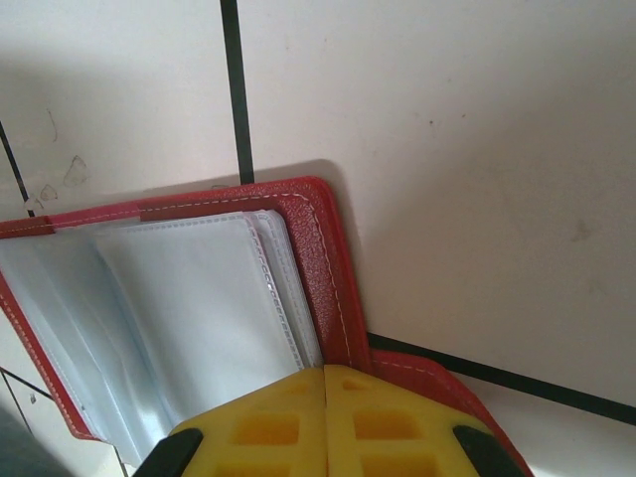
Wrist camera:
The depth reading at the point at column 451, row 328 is 0.078 metres.
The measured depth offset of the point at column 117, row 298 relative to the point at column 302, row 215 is 0.039 metres.
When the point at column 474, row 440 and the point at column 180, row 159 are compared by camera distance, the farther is the point at column 180, row 159.
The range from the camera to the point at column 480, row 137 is 0.062 metres.
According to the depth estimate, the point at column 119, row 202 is 0.113 metres from the camera.
